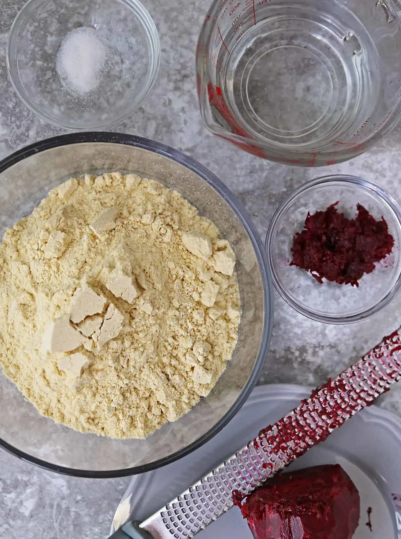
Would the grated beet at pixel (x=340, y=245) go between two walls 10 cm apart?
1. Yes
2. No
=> 1.
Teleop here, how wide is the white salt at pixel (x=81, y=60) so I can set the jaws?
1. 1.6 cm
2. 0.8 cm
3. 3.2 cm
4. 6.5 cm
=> 3.
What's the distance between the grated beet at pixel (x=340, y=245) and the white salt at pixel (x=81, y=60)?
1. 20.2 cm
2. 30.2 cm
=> 1.
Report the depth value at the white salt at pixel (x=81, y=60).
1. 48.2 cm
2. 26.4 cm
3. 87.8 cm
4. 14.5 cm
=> 1.
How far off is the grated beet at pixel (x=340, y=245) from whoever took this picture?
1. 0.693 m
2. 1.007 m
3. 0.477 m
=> 3.
